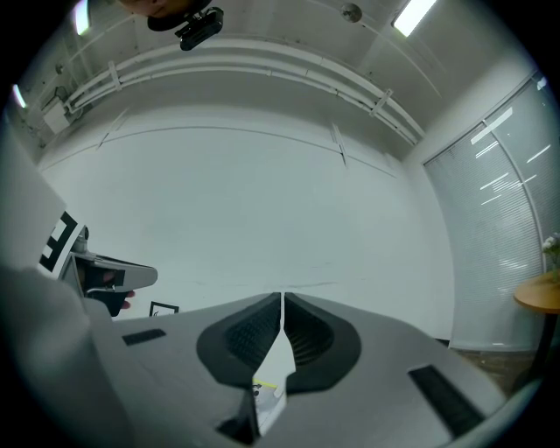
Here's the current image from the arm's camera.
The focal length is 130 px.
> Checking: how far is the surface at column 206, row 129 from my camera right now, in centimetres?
about 83.6 cm
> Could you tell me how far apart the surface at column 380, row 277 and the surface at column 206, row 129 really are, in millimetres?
about 1768 mm
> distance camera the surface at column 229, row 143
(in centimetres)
about 83.8 cm
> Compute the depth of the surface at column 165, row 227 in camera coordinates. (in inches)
about 22.7 in
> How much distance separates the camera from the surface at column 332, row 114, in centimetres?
about 146.1 cm
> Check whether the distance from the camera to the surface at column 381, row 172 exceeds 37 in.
yes
